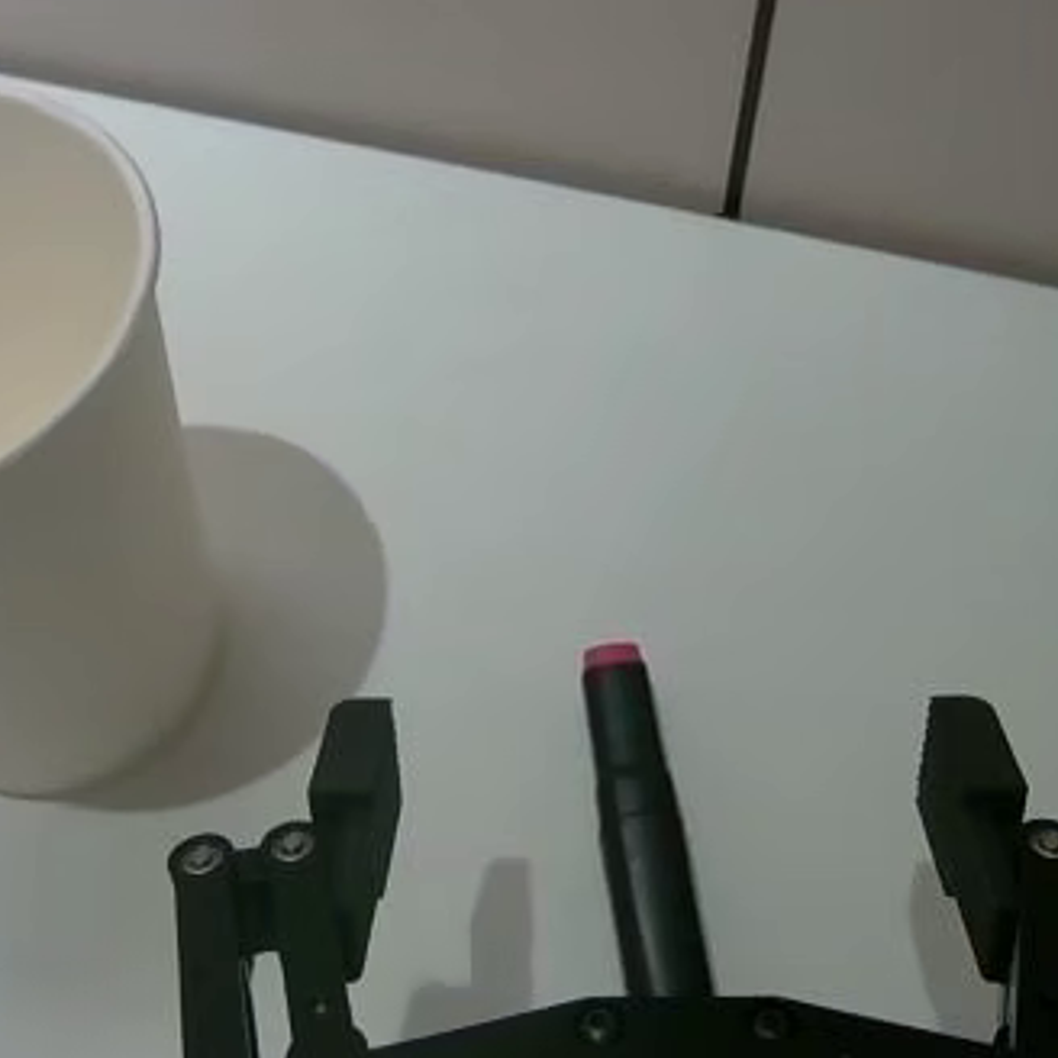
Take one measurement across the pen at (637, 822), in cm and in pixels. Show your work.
Real size ≈ 1.5 cm
Edge pixels: (601, 829), (681, 815)
Size in pixels = √((681 − 601)² + (829 − 815)²) = 81 px
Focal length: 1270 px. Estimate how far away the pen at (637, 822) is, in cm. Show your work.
Distance from the camera = focal length × real size ÷ size in pixels = 1270 × 1.5 ÷ 81 = 23.5 cm
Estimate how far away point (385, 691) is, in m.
0.265
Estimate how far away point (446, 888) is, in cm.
24.3
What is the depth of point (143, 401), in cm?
18.6
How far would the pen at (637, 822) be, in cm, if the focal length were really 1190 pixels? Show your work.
Distance from the camera = focal length × real size ÷ size in pixels = 1190 × 1.5 ÷ 81 = 22.0 cm
